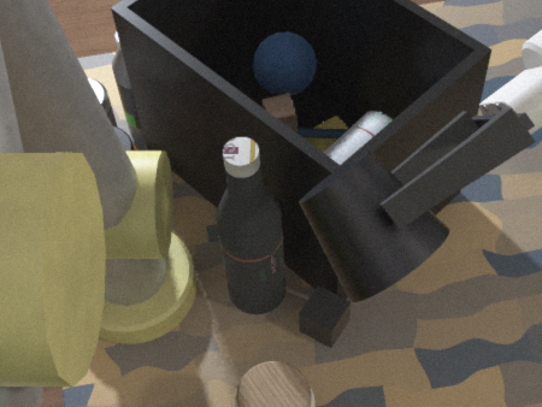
Measured from the camera, the ball at (284, 64) is 92.2 cm away.
The distance between the lens and the block at (324, 317) is 87.0 cm.
Along the camera's viewing axis, the spot at pixel (123, 312) is 88.7 cm out.
Seen from the camera, the spot at pixel (107, 284) lies at a depth of 86.1 cm.
The bottle at (251, 233) lies at roughly 79.9 cm from the camera.
Judging by eye, the spot at pixel (13, 58) is 50.2 cm from the camera.
